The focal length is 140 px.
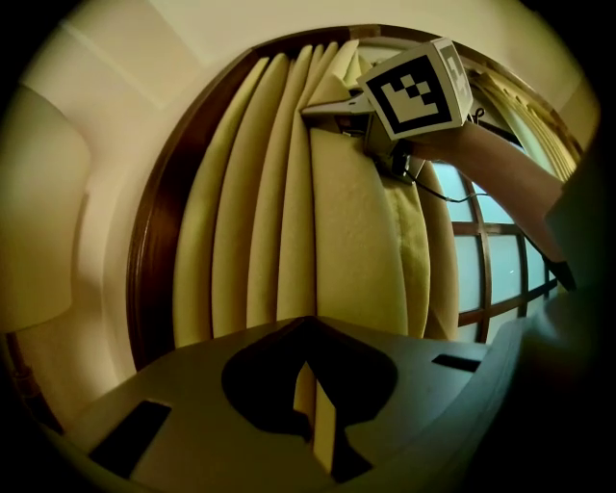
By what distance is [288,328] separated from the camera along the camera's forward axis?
0.277 feet
